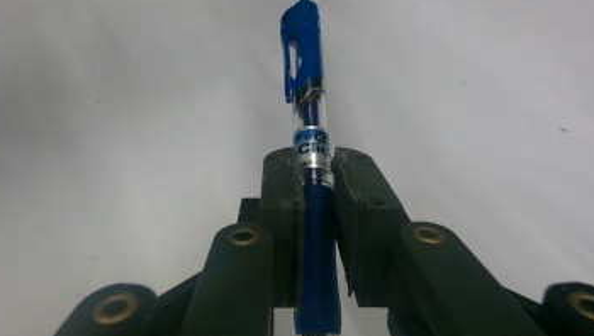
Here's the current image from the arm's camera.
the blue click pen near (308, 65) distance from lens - 115 millimeters.
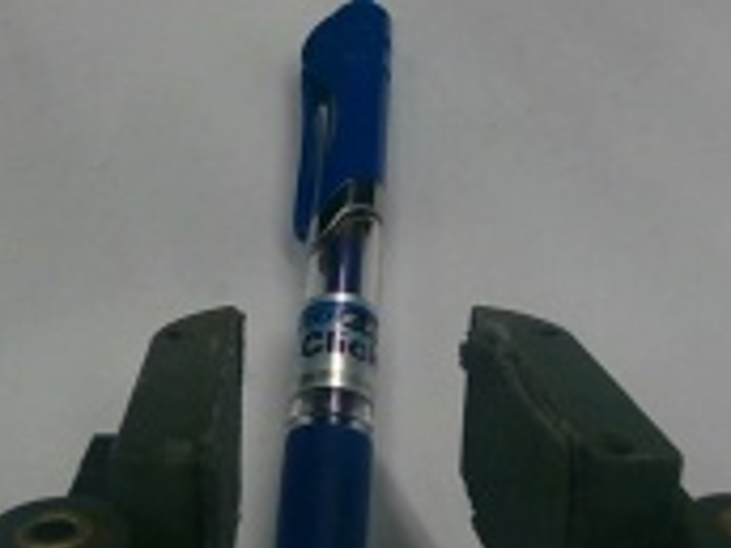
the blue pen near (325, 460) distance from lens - 98 millimeters.
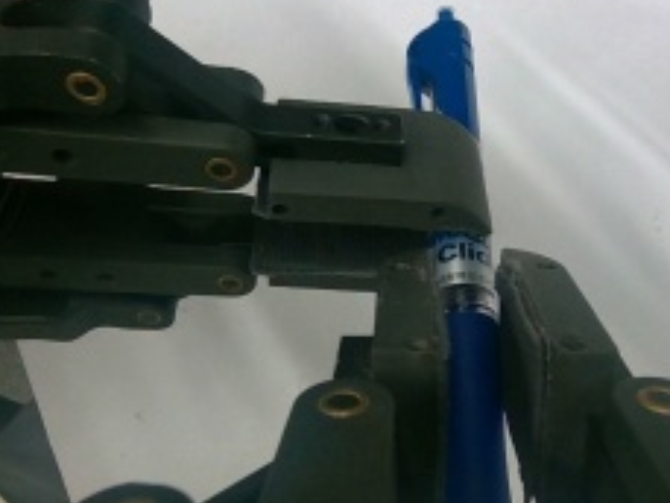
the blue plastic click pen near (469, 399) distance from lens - 85 millimeters.
